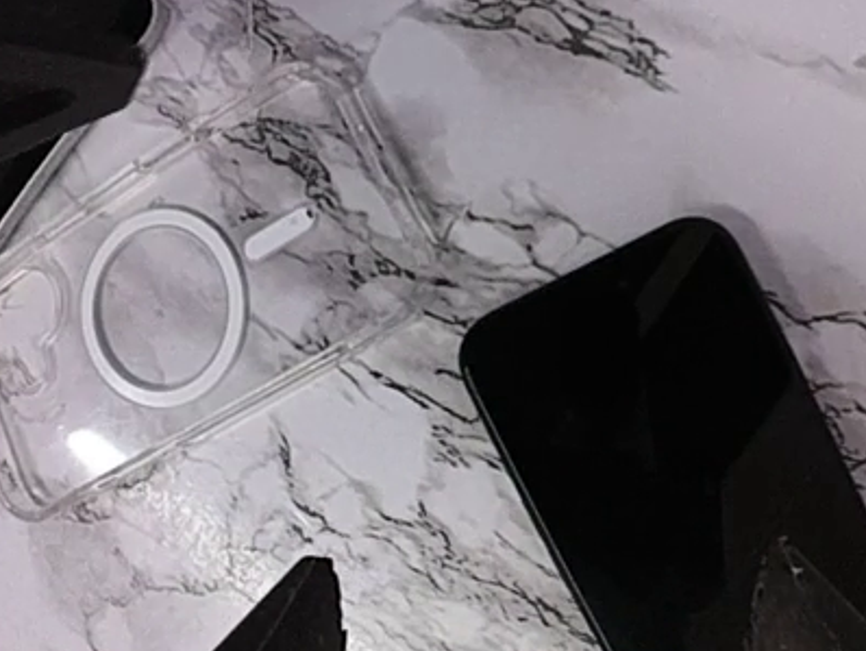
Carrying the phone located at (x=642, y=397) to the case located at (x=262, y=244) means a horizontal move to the left in the frame.
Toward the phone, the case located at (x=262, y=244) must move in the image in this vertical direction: down.
